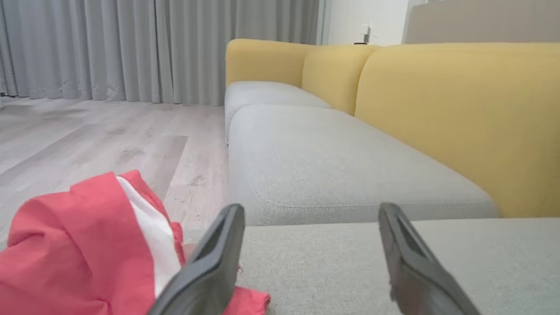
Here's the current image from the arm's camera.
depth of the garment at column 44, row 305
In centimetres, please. 19 centimetres
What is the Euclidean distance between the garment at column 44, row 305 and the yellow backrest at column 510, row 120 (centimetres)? 87 centimetres
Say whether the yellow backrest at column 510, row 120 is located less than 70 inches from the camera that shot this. Yes
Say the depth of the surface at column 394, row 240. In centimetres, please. 9 centimetres
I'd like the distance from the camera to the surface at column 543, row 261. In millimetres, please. 366 millimetres
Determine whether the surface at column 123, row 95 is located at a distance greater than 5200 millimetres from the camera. No
